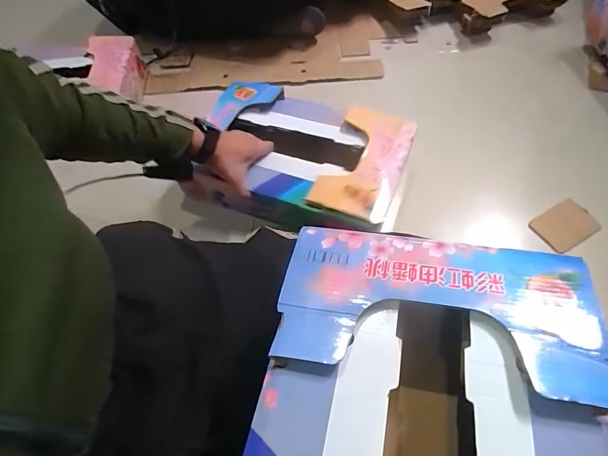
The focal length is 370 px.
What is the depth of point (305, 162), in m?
0.653
